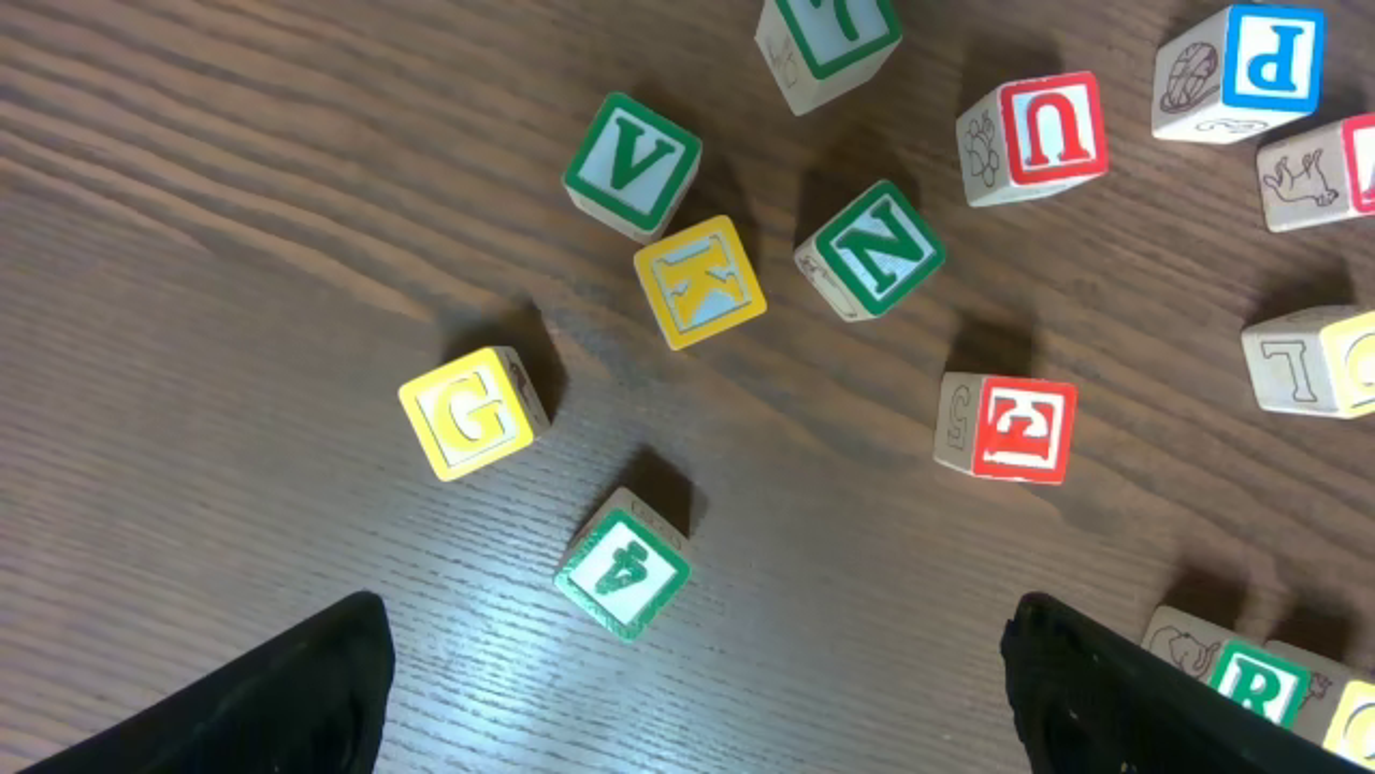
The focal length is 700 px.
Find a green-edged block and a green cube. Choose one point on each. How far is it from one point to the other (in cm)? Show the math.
Green-edged block: pixel (624, 577), depth ≈ 20.1 cm
Green cube: pixel (632, 170), depth ≈ 19.6 cm
Offset across the image ≈ 11.5 cm
Depth offset = 20.1 − 19.6 = 0.5 cm
Straight-line distance = √(offset across the image² + depth offset²) = √(11.5² + 0.5²) = 11.5 cm
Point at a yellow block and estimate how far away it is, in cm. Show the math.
Pixel: (695, 269)
Opposite edges: (678, 234), (720, 331)
Apparent span = √((720 − 678)² + (331 − 234)²) = 106 px
True span ≈ 3.0 cm
Depth = focal length × true span / apparent span = 700 × 3.0 / 106 = 19.8 cm
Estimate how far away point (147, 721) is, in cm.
6.3
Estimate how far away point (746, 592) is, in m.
0.23
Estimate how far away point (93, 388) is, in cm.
22.0
